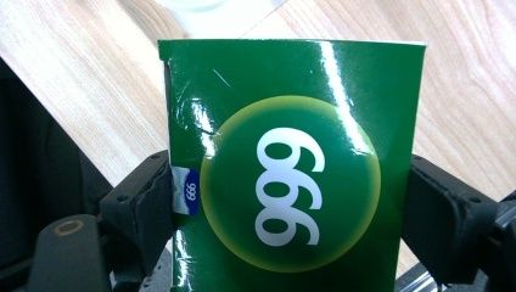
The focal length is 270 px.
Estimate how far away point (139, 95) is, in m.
0.228
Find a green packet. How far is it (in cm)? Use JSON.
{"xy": [292, 110], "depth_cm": 7.4}
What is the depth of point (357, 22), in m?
0.229
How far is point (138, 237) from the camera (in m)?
0.065
